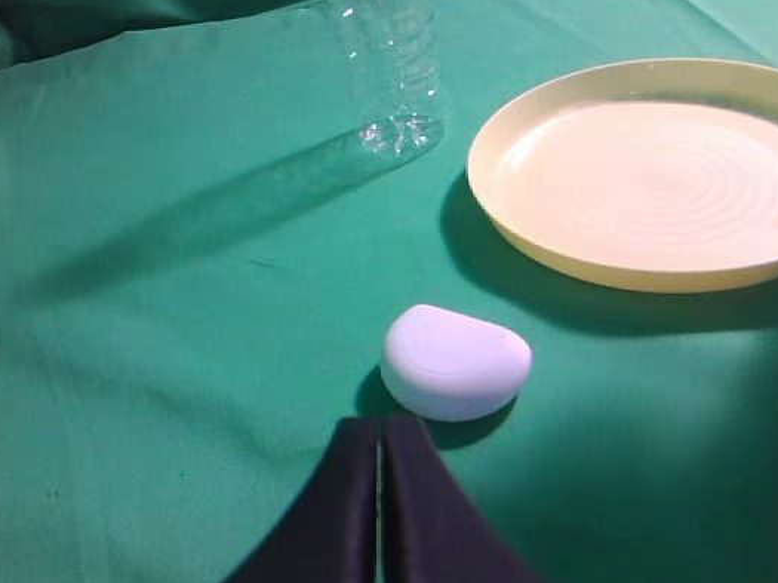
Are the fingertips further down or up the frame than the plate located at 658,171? down
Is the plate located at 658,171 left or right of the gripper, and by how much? right 14.0 cm
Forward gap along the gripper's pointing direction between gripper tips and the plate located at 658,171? 25.9 cm
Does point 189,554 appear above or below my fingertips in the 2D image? below
